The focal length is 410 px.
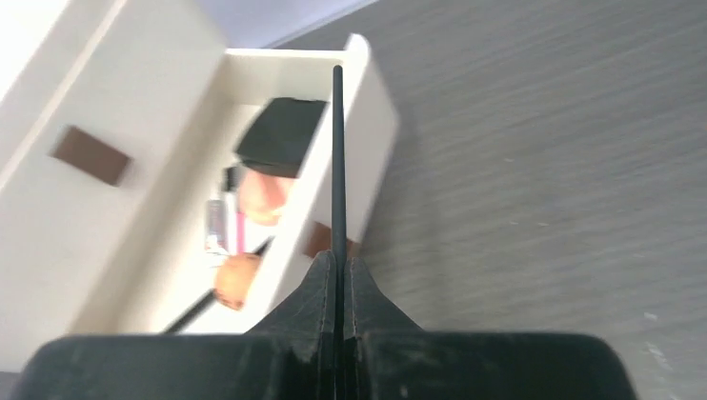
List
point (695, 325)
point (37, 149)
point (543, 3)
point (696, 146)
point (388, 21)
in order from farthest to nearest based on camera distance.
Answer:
point (388, 21) → point (543, 3) → point (696, 146) → point (695, 325) → point (37, 149)

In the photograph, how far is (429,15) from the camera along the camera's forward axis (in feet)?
1.51

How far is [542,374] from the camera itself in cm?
3.2

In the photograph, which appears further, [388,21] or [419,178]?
[388,21]

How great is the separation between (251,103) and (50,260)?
19.5 centimetres

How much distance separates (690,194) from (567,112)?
0.356ft

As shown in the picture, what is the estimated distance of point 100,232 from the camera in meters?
0.25

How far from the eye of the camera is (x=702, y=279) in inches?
10.39

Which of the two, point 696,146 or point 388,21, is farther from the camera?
point 388,21

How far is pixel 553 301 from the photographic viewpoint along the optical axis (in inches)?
11.47

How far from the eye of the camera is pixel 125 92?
24.9 centimetres

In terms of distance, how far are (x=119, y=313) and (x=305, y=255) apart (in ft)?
0.55

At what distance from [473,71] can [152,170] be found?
0.987 ft

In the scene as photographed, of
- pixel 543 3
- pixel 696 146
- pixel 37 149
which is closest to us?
pixel 37 149

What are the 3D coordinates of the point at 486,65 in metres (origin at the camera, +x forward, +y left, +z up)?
(0.402, -0.128, 0.130)

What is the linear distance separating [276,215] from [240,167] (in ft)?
0.21

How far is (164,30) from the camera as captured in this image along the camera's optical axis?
0.868 ft

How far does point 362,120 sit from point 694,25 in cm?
29.7

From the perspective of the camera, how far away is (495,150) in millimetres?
359

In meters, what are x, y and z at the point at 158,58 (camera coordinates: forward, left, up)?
(0.264, 0.124, 0.090)

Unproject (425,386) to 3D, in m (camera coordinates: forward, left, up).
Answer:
(0.031, -0.006, -0.014)

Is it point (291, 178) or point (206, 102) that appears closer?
point (291, 178)

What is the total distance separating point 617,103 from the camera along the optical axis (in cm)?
33.6
